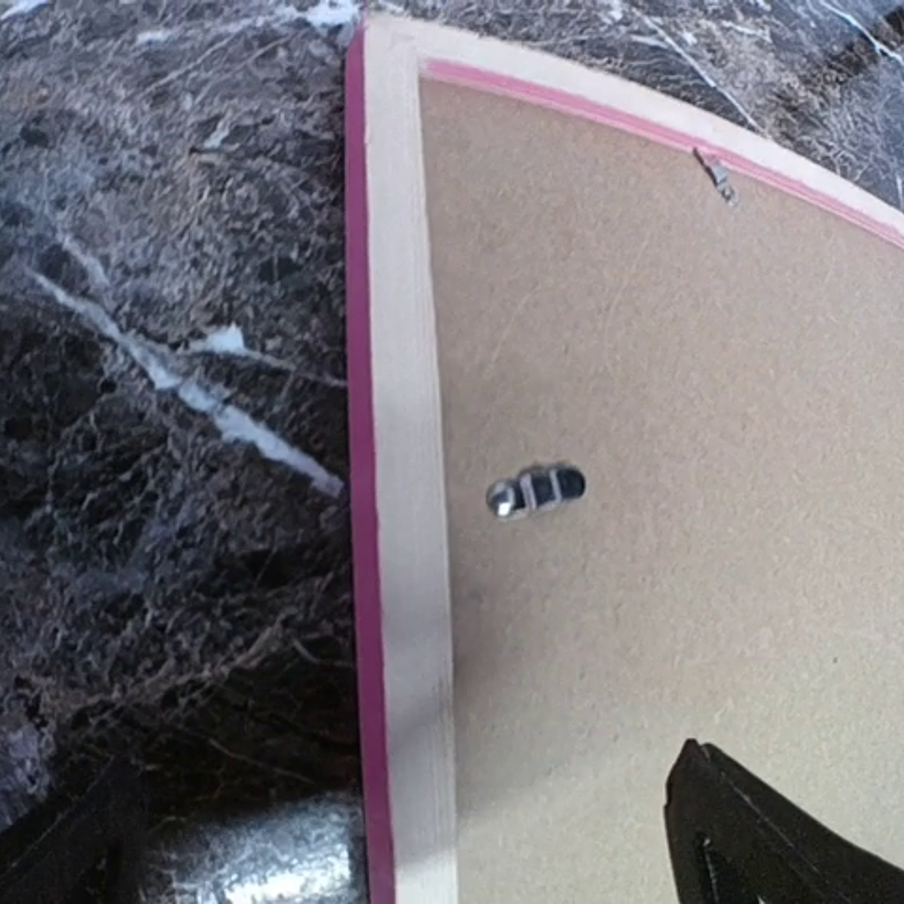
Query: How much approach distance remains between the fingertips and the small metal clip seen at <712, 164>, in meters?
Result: Roughly 0.155 m
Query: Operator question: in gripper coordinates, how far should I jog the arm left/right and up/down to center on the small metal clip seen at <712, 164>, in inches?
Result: 4.3 in right; 4.0 in up
